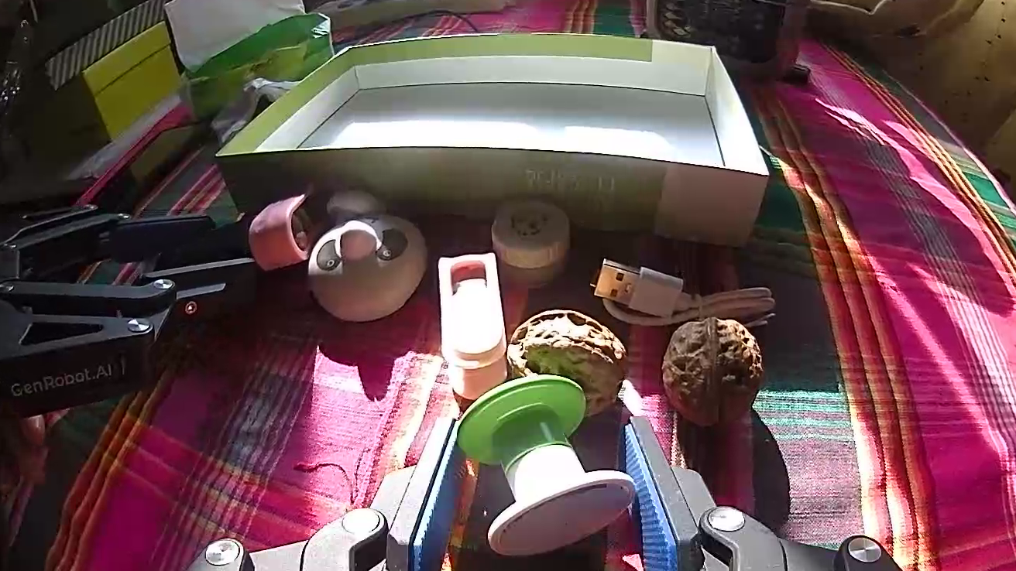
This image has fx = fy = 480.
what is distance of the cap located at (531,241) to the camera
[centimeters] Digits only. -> 15.7
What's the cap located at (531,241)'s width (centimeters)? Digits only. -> 2.6
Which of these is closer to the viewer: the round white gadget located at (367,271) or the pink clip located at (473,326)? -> pink clip
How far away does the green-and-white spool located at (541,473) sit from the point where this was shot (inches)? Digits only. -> 3.7
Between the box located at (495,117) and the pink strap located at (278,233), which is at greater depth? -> box
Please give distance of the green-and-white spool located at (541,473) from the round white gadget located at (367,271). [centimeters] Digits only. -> 9.6
